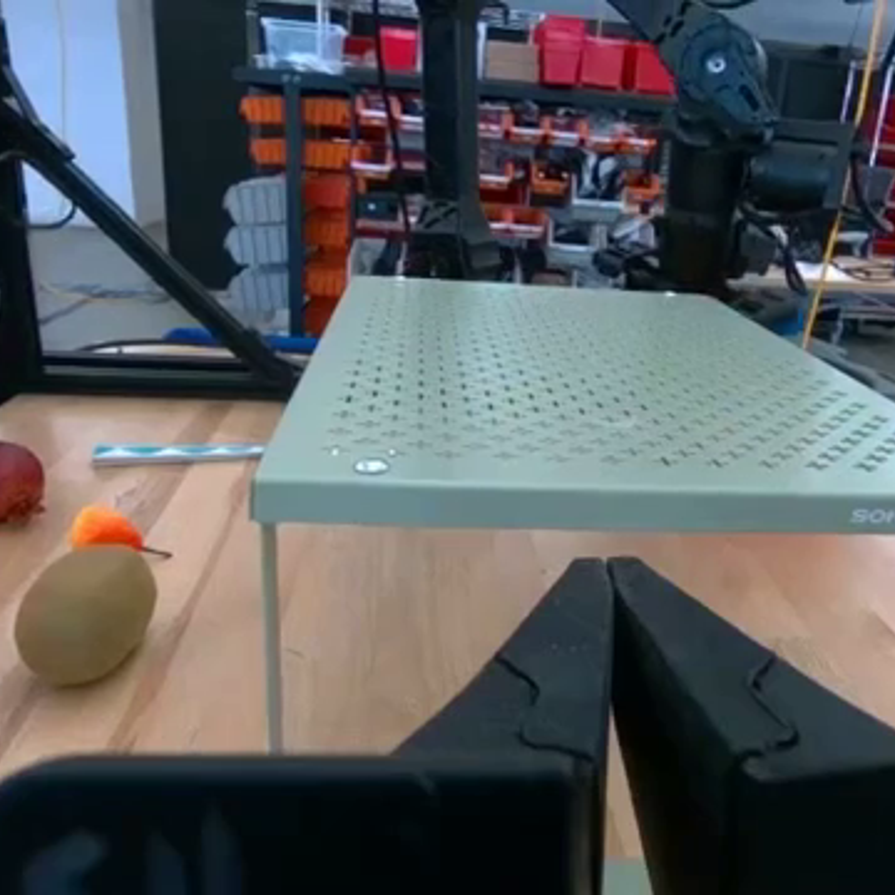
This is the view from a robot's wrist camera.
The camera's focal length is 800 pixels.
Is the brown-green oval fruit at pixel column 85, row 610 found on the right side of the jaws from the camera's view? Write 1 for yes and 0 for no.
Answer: 0
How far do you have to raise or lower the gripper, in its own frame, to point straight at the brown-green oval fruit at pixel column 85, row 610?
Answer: down: 12.9 centimetres
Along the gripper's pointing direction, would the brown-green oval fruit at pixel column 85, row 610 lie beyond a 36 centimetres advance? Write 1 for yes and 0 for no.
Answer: 0
